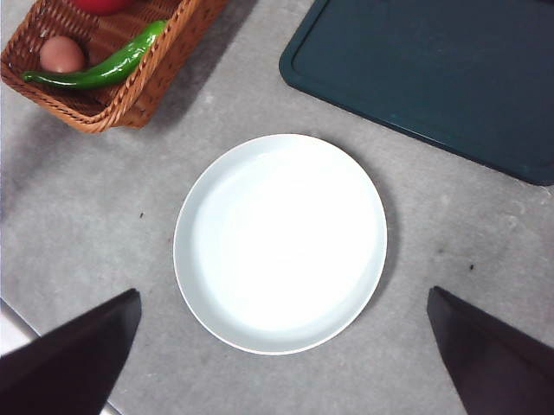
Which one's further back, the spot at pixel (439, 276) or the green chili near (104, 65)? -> the green chili near (104, 65)
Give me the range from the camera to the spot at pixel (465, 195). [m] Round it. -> 0.31 meters
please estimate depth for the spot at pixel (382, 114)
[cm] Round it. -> 34 centimeters
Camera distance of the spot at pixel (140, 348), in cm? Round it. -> 35 centimeters
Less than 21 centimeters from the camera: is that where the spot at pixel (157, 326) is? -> no
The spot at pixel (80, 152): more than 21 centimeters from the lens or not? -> yes
